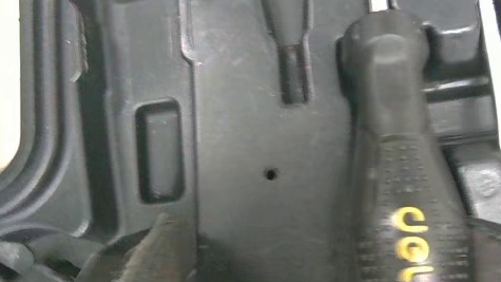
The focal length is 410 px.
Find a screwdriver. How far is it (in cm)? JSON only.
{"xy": [411, 232], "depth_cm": 8.5}
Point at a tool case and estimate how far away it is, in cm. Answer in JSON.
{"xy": [184, 87], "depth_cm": 12.2}
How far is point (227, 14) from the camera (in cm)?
11.3
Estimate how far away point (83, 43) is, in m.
0.117
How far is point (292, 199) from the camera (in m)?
0.105
